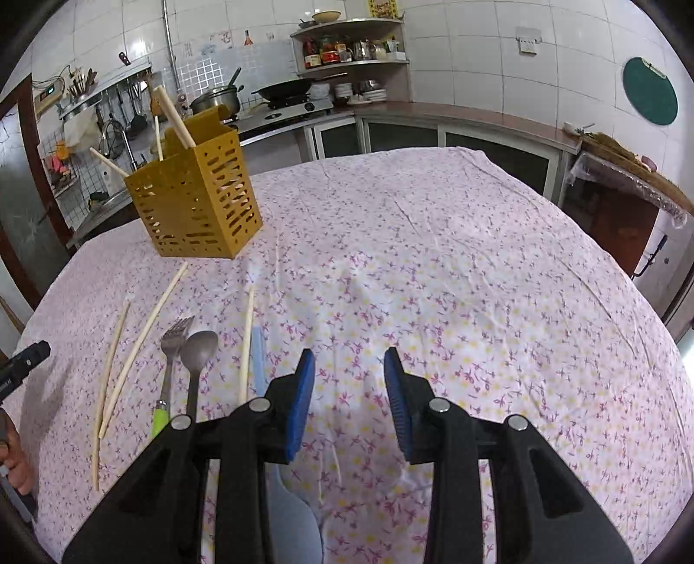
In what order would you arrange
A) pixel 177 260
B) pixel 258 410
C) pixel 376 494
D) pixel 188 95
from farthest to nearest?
pixel 188 95 → pixel 177 260 → pixel 376 494 → pixel 258 410

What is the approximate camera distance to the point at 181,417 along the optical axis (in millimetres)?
65

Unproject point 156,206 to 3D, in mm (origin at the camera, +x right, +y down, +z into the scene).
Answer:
(-232, -96, 254)

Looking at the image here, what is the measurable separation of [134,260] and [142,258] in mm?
21

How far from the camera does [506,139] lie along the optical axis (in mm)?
744

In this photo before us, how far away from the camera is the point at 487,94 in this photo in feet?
3.58

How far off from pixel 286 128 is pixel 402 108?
2.027 feet

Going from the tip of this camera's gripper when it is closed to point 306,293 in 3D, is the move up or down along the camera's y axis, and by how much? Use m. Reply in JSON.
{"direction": "up", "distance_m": 0.030}

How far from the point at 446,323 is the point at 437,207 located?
0.570ft

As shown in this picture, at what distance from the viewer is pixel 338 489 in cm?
10.7

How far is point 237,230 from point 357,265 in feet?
0.49

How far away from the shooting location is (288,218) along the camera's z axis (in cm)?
32.5

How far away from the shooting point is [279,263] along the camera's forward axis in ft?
0.84

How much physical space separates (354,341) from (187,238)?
0.24 metres

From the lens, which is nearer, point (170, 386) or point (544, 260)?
point (170, 386)

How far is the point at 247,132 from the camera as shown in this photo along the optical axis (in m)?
1.03

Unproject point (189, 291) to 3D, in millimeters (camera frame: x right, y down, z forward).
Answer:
(-166, 7, 246)

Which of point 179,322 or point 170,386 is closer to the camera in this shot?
point 170,386

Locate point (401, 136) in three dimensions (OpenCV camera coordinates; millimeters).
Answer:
(267, -742, 1171)

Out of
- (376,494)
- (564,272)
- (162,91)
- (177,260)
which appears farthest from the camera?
(177,260)

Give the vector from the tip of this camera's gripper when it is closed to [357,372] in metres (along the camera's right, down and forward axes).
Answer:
(0.005, 0.018, 0.032)

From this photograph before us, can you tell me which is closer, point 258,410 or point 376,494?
point 258,410

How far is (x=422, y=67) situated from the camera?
1.27 m

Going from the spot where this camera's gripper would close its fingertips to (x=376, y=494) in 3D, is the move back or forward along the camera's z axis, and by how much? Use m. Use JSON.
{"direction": "back", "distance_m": 0.027}

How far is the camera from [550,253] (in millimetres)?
210

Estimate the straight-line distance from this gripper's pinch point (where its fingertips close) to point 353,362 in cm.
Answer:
4.1

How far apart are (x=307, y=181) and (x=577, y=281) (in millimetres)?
402
